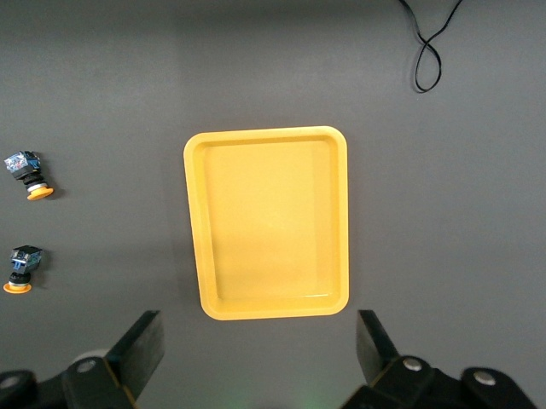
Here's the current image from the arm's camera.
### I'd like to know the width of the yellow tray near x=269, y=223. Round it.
Approx. 26 centimeters

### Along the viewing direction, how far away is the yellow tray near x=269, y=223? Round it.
Approx. 59 centimeters

